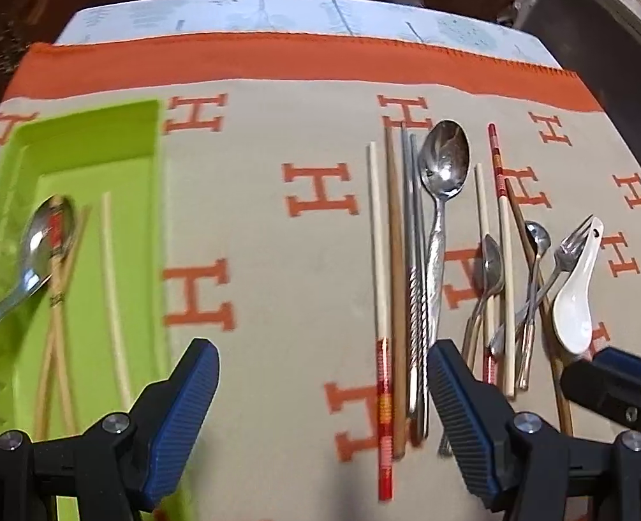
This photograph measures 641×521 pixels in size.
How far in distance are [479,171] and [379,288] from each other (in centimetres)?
13.9

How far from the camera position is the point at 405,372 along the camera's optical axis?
210 millimetres

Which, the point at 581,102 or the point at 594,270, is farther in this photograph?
the point at 581,102

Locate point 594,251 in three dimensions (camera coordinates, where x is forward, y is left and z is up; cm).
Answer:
(25.5, -21.5, 0.4)

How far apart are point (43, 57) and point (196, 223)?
0.27 meters

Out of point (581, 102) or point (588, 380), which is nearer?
point (588, 380)

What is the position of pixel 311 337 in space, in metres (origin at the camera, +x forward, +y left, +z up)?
(0.215, 0.005, -0.043)

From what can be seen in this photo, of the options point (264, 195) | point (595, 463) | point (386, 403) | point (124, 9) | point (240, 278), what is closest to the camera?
point (595, 463)

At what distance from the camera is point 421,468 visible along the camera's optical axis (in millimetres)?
187

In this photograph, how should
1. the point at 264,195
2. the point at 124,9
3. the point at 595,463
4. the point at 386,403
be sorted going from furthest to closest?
the point at 124,9 → the point at 264,195 → the point at 386,403 → the point at 595,463

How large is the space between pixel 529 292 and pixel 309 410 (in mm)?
168

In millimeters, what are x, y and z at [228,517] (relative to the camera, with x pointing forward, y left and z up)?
(163, 46, -130)

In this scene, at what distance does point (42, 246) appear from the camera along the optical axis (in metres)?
0.20

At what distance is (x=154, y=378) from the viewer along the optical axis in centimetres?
18.9

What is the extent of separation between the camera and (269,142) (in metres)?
0.28

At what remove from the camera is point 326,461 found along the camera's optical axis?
18.4 centimetres

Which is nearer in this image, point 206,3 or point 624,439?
point 624,439

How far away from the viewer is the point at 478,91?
0.35 m

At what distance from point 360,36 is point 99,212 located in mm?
310

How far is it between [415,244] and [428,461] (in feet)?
0.44

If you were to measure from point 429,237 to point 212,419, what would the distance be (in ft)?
0.58

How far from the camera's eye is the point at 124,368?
188 millimetres

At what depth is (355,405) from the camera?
0.20 meters
